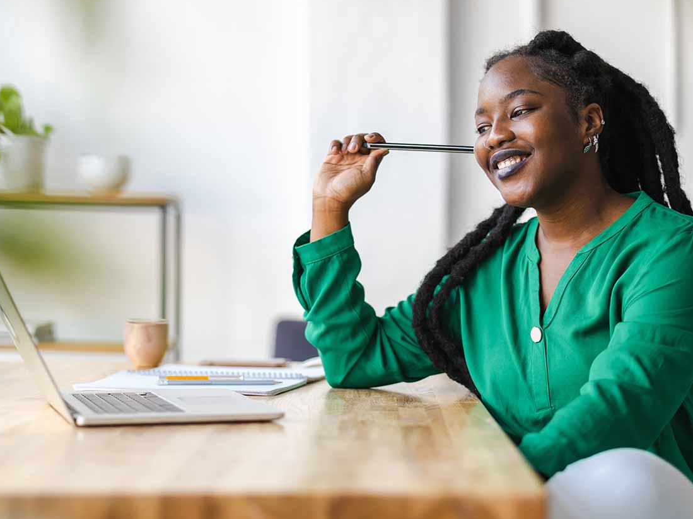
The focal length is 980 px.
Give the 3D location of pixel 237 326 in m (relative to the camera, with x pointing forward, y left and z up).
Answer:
(3.09, 0.34, -0.21)

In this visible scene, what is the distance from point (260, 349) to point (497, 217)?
5.65ft

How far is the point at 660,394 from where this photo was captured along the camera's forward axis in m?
1.04

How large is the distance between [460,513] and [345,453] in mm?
187

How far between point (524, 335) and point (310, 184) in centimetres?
177

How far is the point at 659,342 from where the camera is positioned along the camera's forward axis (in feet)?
3.53

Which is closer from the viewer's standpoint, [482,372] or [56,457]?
[56,457]

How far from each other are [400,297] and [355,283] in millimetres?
1623

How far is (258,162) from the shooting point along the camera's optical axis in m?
3.07

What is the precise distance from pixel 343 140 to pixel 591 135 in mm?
348

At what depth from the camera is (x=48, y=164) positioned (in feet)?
9.45

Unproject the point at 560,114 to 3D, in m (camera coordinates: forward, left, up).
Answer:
(1.33, -0.29, 0.20)

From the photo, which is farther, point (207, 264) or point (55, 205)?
point (207, 264)

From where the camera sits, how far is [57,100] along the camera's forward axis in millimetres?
547

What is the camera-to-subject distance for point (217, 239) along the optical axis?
3093 millimetres

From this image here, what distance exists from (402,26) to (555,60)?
1.64 meters

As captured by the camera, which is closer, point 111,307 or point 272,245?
point 111,307

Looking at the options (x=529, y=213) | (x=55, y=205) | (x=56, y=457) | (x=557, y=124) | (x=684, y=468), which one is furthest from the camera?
(x=529, y=213)

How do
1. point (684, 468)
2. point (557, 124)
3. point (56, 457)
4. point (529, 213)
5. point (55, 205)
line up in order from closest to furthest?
point (55, 205) < point (56, 457) < point (684, 468) < point (557, 124) < point (529, 213)

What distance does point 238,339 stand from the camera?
10.1 ft

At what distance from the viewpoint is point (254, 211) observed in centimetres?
309

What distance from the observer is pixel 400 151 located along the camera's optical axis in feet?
9.65

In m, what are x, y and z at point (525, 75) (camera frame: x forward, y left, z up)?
(1.34, -0.24, 0.25)
